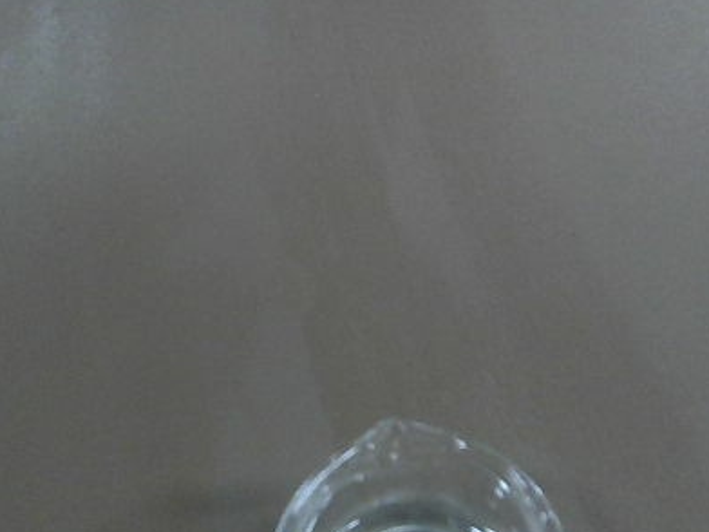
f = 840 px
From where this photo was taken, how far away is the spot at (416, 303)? Roughly 23.6 cm
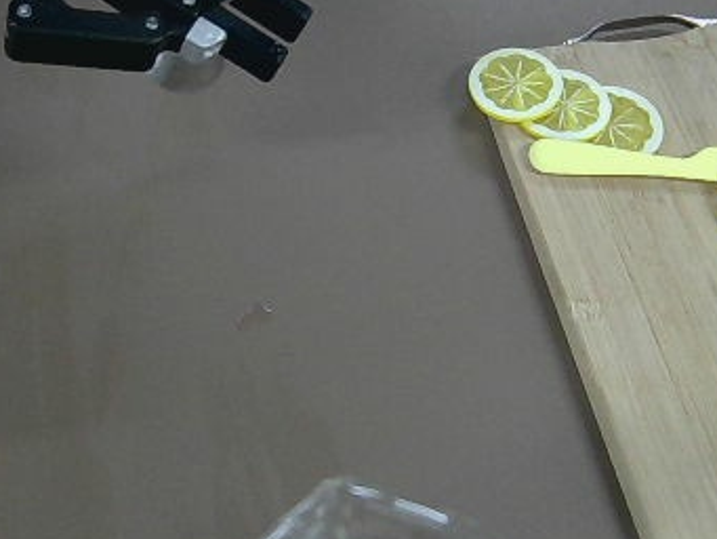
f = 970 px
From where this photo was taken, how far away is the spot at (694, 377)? Roughly 54.1 cm
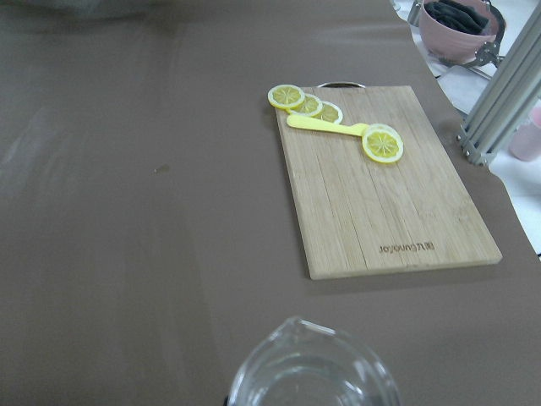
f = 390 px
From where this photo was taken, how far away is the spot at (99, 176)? Roughly 51.0 cm
